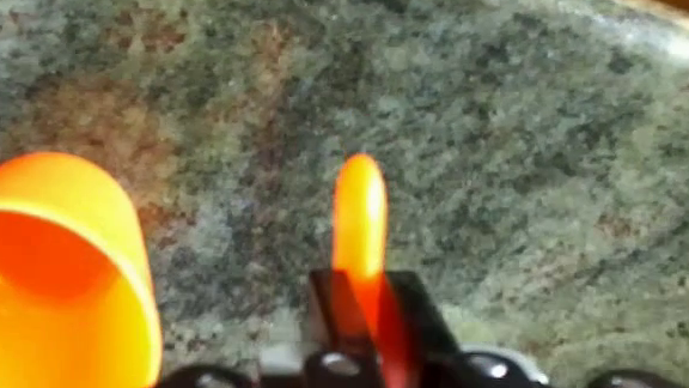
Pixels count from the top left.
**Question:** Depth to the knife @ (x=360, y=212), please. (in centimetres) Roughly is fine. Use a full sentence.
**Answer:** In camera coordinates, the knife @ (x=360, y=212) has a depth of 17 centimetres.

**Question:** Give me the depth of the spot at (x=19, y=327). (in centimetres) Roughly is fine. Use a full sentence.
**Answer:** Relative to the camera, the spot at (x=19, y=327) sits at a depth of 27 centimetres.

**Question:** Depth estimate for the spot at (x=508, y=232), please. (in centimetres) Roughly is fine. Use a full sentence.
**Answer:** From where the picture was taken, the spot at (x=508, y=232) is about 31 centimetres away.

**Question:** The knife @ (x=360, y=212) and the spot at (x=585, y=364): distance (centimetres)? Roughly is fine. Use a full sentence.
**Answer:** The distance of the knife @ (x=360, y=212) from the spot at (x=585, y=364) is about 19 centimetres.

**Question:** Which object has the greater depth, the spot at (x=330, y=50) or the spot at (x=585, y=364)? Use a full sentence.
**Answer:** For the spot at (x=330, y=50) versus the spot at (x=585, y=364), the deeper object is the spot at (x=585, y=364).

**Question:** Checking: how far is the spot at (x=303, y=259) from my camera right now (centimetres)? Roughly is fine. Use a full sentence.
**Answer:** The camera is separated from the spot at (x=303, y=259) by 30 centimetres.

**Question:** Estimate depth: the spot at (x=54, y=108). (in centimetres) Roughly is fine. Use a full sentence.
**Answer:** Measured from the camera, the spot at (x=54, y=108) is 27 centimetres away.

